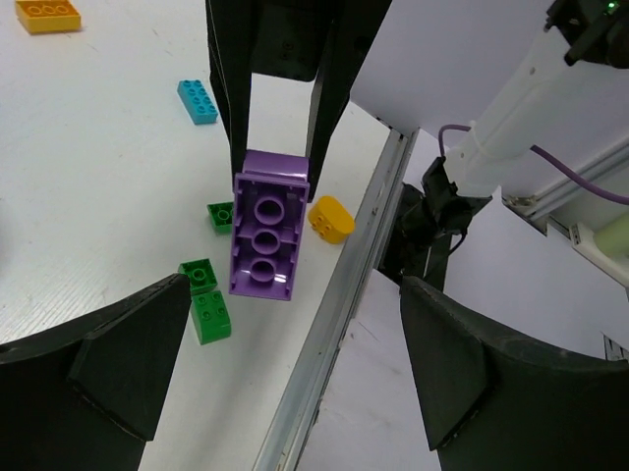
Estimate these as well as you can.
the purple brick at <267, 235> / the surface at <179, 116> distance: 41.0 cm
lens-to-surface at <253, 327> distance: 42.7 cm
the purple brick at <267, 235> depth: 18.5 cm
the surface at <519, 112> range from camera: 37.8 cm
